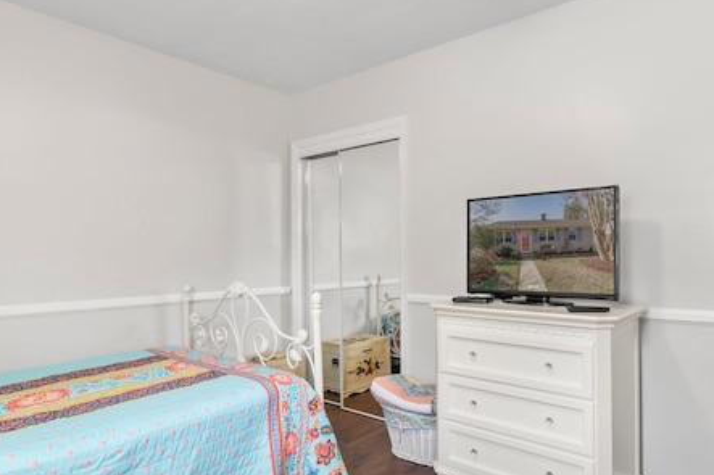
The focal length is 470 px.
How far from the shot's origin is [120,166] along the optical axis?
316 cm

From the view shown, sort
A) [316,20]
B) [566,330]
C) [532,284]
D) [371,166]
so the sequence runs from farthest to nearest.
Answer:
[371,166] → [316,20] → [532,284] → [566,330]

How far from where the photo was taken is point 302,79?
374 cm

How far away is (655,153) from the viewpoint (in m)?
2.12

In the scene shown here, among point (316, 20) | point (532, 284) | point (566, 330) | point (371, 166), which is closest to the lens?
point (566, 330)

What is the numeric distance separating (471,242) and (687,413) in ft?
4.27

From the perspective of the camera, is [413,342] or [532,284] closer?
[532,284]

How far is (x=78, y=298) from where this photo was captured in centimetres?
295

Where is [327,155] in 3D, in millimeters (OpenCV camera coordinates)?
(-211, -655, 3844)

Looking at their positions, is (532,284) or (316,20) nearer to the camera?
(532,284)

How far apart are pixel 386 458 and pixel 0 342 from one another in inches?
86.0

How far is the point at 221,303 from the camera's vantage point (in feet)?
10.7

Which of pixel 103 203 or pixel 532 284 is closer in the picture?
pixel 532 284

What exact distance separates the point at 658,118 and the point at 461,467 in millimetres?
1957

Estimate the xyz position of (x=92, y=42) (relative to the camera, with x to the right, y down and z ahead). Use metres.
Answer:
(-1.57, -1.17, 3.07)

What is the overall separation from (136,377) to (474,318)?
65.8 inches

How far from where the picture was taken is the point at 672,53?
6.87 ft

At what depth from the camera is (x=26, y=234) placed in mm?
2799

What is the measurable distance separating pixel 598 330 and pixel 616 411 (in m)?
0.39

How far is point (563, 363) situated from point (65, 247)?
9.19ft

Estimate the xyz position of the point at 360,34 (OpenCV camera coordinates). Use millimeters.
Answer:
(38, -1242, 2938)

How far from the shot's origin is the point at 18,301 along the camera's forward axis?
2.76 m

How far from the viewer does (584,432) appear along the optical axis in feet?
5.90
